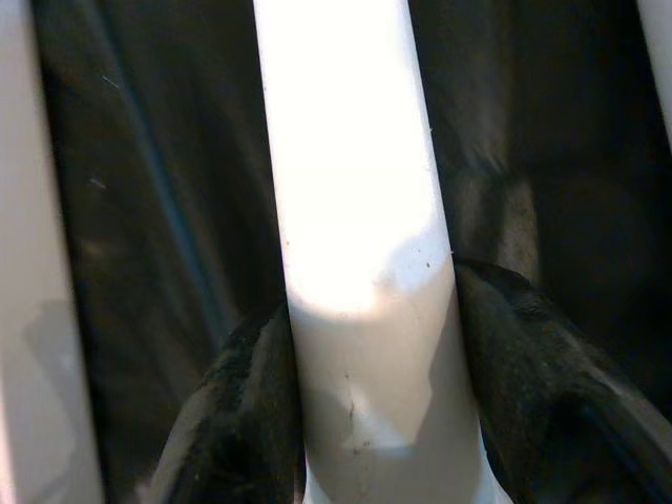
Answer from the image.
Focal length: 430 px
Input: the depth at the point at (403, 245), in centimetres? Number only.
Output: 8
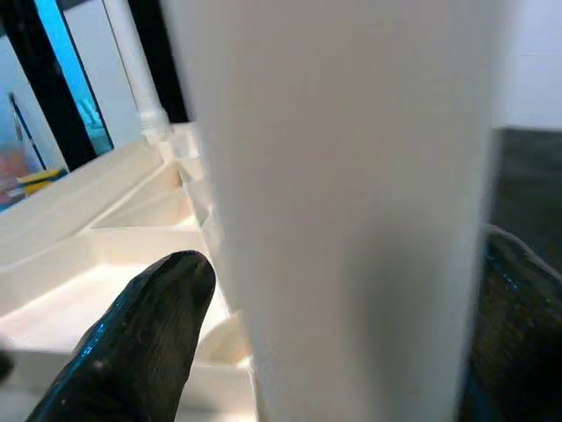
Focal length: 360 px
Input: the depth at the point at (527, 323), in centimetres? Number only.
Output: 6
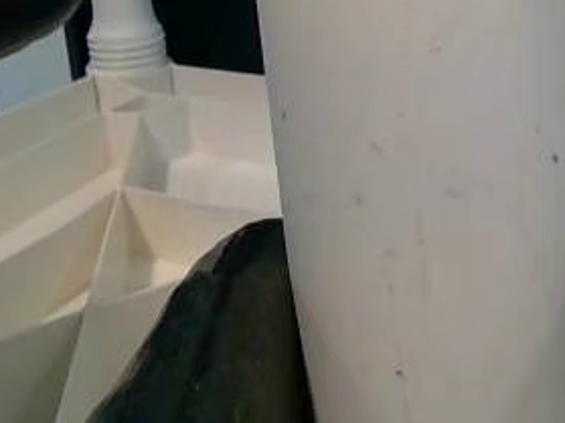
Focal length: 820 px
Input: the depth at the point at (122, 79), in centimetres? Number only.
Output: 51
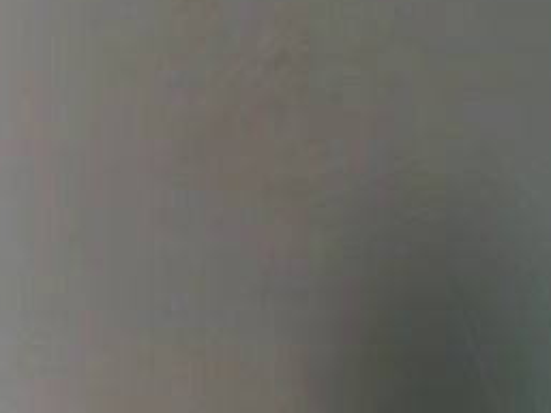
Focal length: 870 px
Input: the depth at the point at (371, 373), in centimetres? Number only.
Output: 5
